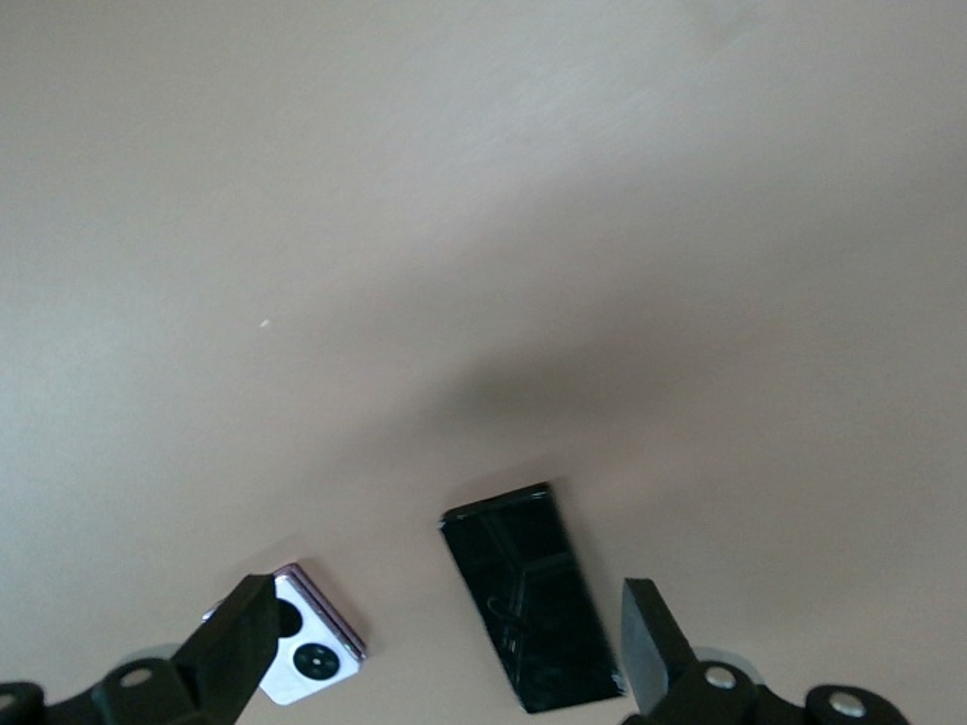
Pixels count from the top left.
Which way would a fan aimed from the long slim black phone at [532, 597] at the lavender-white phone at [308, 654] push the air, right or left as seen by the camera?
left
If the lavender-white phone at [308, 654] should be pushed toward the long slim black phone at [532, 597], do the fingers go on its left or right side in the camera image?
left
